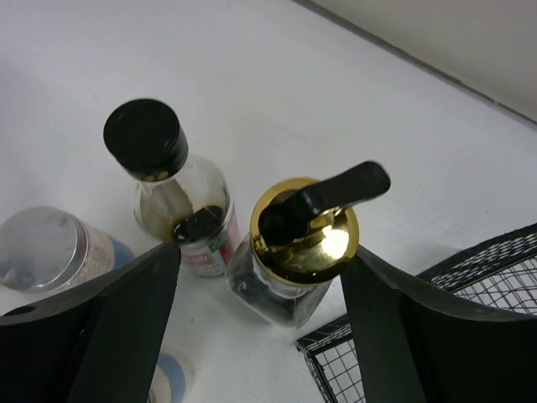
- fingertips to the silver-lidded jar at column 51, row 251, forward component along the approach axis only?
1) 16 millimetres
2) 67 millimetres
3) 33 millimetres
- 3)
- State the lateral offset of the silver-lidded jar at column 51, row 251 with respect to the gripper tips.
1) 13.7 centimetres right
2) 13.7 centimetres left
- 2)
